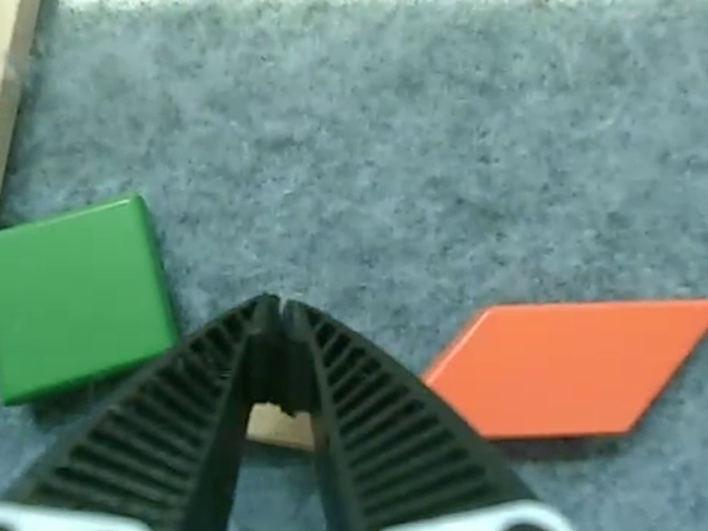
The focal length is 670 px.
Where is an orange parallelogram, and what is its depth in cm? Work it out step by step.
Position in the image: (573, 363)
Edges: (572, 302), (576, 437)
Size in pixels = sqrt((576 - 572)^2 + (437 - 302)^2) = 135 px
True size: about 2.6 cm
Distance from the camera = focal length * true size / size in pixels = 670 * 2.6 / 135 = 12.9 cm
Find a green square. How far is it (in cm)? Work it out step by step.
Position in the image: (69, 294)
Edges: (51, 217), (95, 379)
Size in pixels = sqrt((95 - 51)^2 + (379 - 217)^2) = 168 px
True size: about 3.4 cm
Distance from the camera = focal length * true size / size in pixels = 670 * 3.4 / 168 = 13.6 cm
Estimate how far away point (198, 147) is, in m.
0.15
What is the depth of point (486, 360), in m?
0.13
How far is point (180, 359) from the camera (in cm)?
10.6
